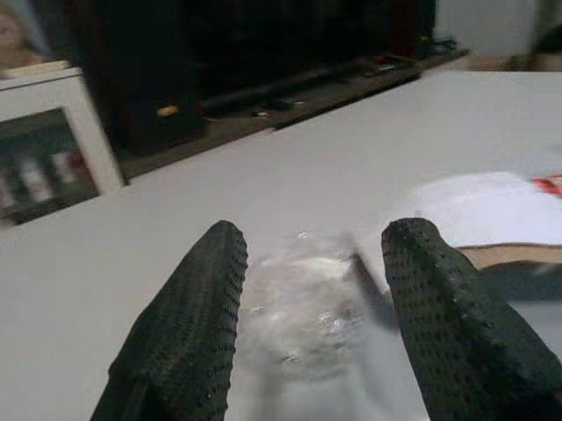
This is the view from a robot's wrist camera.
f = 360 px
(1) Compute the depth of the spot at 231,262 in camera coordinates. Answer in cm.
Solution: 8.1 cm.
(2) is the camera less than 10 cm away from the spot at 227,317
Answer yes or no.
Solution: Yes.
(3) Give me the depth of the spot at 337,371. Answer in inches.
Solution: 8.9 in.
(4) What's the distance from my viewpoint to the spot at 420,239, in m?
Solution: 0.081 m.
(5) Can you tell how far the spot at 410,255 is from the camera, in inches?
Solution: 3.3 in.
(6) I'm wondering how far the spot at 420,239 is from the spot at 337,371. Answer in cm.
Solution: 17.5 cm.
